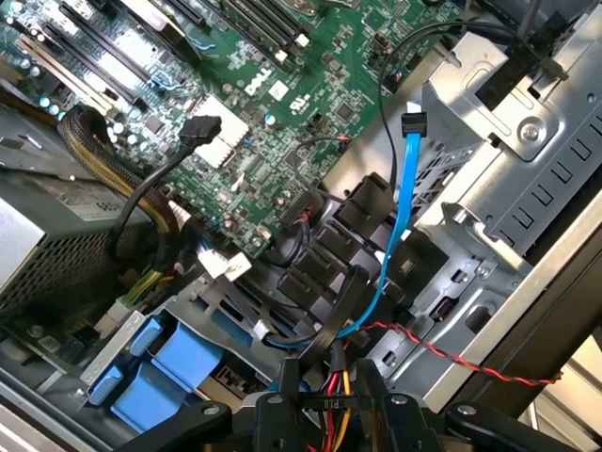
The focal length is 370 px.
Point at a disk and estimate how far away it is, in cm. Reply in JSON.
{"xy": [174, 363], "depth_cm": 18.1}
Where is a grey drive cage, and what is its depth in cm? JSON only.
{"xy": [527, 161], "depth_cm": 23.7}
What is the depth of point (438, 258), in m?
0.239
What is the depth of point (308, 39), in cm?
29.6
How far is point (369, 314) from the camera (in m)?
0.222
